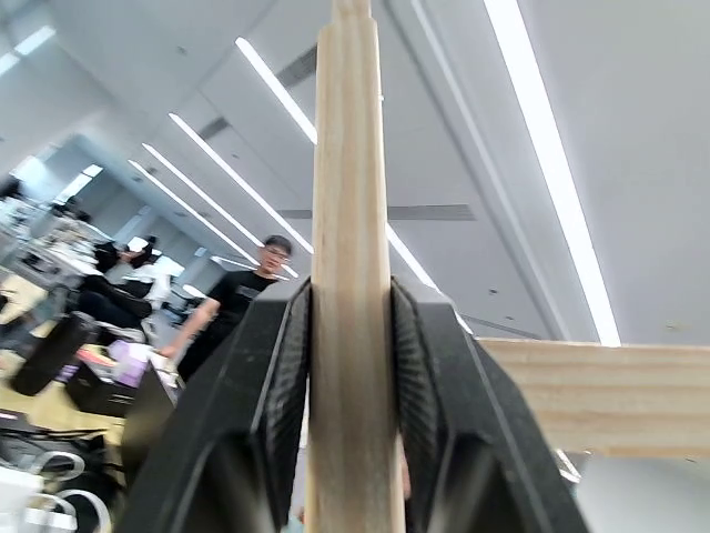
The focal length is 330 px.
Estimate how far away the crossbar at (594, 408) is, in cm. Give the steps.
Actual size ≈ 3.2 cm
Edges: (593, 451), (598, 344)
Size in pixels = √((598 - 593)² + (451 - 344)²) = 107 px
Distance = focal length × actual size / size in pixels = 330 × 3.2 / 107 = 9.9 cm
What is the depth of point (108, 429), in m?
0.913
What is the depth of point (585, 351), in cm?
10.9
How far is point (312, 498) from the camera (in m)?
0.080
